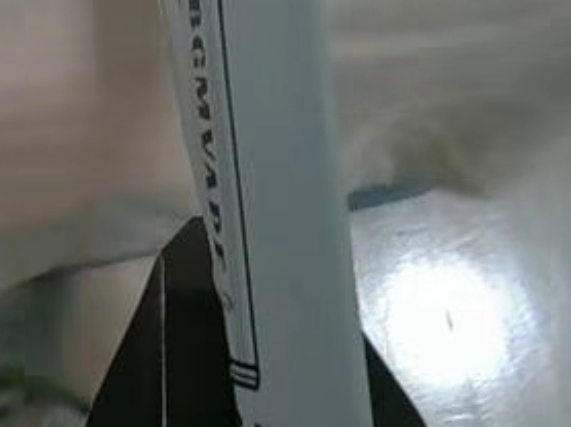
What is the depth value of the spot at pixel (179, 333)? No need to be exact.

Seen from the camera, the spot at pixel (179, 333) lies at a depth of 8 centimetres.

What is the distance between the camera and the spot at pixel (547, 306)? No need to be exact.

The spot at pixel (547, 306) sits 62 centimetres from the camera.

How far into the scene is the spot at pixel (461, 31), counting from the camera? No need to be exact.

The camera sees the spot at pixel (461, 31) at a depth of 22 centimetres.

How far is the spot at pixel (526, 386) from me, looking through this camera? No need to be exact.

From the viewpoint of this photo, the spot at pixel (526, 386) is 61 centimetres away.

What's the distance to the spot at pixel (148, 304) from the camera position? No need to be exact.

Along the camera's viewing axis, the spot at pixel (148, 304) is 8 centimetres out.

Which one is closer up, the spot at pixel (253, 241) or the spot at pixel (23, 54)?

For the spot at pixel (253, 241) versus the spot at pixel (23, 54), closer to the camera is the spot at pixel (253, 241).

